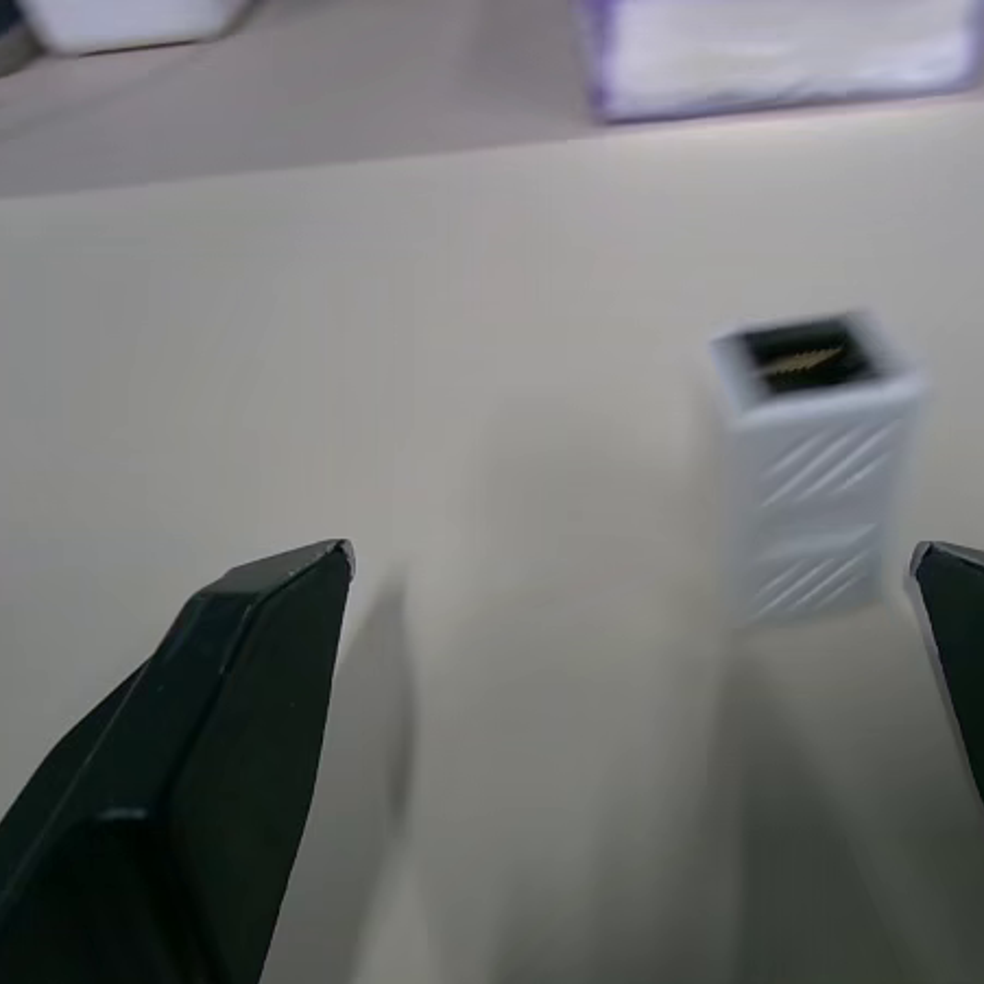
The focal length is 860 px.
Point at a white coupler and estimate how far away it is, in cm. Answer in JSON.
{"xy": [814, 468], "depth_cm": 9.9}
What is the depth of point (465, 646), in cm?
11.4
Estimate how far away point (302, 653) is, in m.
0.086
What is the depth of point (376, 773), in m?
0.103
